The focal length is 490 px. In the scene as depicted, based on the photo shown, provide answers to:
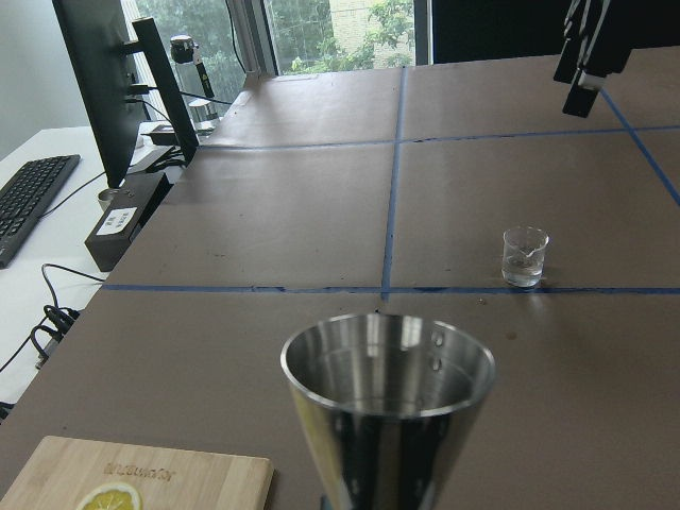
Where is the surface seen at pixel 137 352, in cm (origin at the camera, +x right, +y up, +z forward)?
(-24.1, -11.2, 58.7)

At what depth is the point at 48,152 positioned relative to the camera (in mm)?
1335

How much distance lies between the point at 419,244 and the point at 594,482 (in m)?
0.355

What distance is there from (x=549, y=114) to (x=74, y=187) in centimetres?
104.6

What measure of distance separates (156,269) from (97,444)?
0.935 feet

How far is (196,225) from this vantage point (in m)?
0.784

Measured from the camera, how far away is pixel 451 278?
0.620 meters

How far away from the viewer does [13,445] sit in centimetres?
50.5

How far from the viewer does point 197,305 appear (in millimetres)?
638

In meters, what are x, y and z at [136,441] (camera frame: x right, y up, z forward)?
(-0.204, -0.184, 0.493)

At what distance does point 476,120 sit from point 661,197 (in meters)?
0.364

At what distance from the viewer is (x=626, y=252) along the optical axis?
0.618m

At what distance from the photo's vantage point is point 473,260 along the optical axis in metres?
0.642

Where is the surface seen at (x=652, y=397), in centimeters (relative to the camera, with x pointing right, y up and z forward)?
(29.3, -13.2, 46.1)

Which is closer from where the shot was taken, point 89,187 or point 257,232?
point 257,232

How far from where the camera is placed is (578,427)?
449mm

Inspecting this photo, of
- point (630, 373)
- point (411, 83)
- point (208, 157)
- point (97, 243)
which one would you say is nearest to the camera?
point (630, 373)

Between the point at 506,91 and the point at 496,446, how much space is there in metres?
0.814

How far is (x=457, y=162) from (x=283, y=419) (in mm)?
537

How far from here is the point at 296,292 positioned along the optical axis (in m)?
0.635

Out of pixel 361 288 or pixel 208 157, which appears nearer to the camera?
pixel 361 288

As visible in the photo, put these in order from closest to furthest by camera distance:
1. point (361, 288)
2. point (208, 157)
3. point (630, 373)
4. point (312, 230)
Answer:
point (630, 373), point (361, 288), point (312, 230), point (208, 157)

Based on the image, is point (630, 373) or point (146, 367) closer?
point (630, 373)
